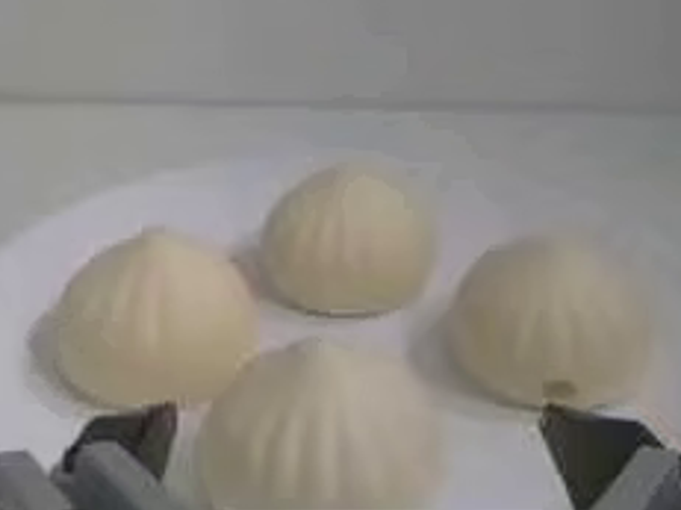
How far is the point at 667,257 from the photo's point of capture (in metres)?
0.420

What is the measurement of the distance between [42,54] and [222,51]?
120 mm

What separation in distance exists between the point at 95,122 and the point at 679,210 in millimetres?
361

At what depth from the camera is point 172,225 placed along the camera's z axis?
17.86 inches

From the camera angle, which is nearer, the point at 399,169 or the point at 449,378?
the point at 449,378

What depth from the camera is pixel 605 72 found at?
64.8 cm

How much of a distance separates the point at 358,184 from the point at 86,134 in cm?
26.0

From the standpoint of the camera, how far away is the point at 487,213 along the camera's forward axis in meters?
0.491

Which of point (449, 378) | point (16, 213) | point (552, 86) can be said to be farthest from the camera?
point (552, 86)

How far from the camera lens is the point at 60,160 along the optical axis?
0.565 metres

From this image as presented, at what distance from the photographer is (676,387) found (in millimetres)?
359

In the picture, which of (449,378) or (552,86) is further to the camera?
(552,86)

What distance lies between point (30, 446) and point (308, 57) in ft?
1.234

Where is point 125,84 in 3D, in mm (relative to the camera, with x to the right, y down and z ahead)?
(-146, -116, 643)

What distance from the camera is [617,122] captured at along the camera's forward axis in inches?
25.93

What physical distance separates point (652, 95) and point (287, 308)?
0.356 m

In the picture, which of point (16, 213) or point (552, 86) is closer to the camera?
point (16, 213)

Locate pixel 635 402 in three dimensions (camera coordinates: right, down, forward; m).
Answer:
(0.106, 0.053, 0.356)

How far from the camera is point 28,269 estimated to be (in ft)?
1.313

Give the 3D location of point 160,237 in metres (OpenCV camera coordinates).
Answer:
(-0.068, -0.007, 0.363)

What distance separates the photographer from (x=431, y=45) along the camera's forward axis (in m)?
0.636

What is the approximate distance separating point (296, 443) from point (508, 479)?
91 millimetres

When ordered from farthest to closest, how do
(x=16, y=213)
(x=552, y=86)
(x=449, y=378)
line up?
(x=552, y=86) → (x=16, y=213) → (x=449, y=378)
